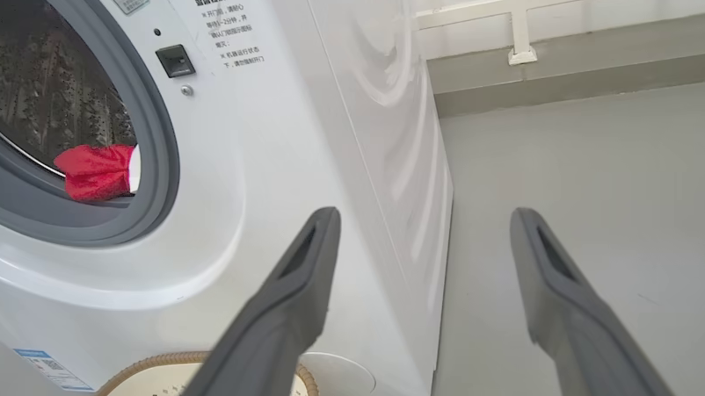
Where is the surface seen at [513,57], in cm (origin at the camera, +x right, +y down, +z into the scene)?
(41.8, -37.0, 107.9)

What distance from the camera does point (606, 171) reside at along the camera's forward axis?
2.536 feet

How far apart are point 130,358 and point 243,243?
1.055 feet

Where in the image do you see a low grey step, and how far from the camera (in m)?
(684,51), 0.893 m

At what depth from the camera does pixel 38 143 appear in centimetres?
58.9

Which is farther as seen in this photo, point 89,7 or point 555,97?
point 555,97

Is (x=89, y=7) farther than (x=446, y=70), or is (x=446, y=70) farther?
(x=446, y=70)

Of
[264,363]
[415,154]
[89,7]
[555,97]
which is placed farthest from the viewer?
[555,97]

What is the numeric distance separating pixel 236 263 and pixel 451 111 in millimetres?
820

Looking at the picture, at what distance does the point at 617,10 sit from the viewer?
1049mm

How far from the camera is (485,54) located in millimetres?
1175

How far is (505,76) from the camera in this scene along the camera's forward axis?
104.0cm

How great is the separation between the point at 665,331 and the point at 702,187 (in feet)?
1.043

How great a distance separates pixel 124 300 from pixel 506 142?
2.552 feet

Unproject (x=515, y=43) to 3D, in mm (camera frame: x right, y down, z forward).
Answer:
(420, -405, 1071)

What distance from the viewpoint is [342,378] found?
0.518m

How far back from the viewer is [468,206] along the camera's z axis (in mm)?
817

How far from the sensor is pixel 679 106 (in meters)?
0.856
